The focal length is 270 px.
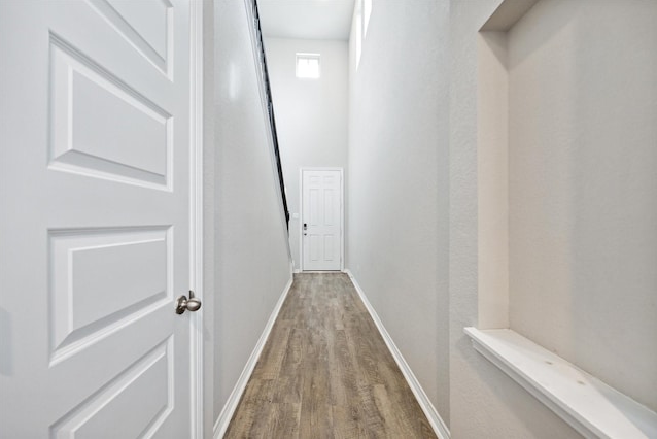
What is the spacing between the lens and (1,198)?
42 cm

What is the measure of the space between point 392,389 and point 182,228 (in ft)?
5.07

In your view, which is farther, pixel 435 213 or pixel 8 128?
pixel 435 213

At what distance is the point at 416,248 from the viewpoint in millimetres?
1679

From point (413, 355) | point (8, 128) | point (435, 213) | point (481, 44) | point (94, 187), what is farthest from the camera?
point (413, 355)

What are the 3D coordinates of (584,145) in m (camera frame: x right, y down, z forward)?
(0.64, -0.18, 0.69)

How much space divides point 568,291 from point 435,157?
856mm

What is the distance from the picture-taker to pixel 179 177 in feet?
3.05

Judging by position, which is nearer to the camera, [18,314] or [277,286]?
[18,314]

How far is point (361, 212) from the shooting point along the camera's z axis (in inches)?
156

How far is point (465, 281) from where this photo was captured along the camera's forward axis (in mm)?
1033

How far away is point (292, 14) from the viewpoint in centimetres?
495

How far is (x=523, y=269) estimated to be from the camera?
889 mm

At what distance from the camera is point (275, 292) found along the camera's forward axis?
3.00 m

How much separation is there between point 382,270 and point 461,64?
6.18ft

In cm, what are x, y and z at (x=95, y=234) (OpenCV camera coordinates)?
(-51, 3, 60)

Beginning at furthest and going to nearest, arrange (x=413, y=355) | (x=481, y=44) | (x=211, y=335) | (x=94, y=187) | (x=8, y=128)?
(x=413, y=355)
(x=211, y=335)
(x=481, y=44)
(x=94, y=187)
(x=8, y=128)

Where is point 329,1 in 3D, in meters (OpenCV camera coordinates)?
(0.01, -3.69, 4.65)

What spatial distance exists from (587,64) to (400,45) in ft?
5.30

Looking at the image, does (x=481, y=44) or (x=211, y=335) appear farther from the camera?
(x=211, y=335)

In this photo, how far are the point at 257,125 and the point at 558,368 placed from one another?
2147 millimetres

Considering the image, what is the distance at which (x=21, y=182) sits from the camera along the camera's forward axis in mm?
449

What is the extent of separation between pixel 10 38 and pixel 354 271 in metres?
4.39
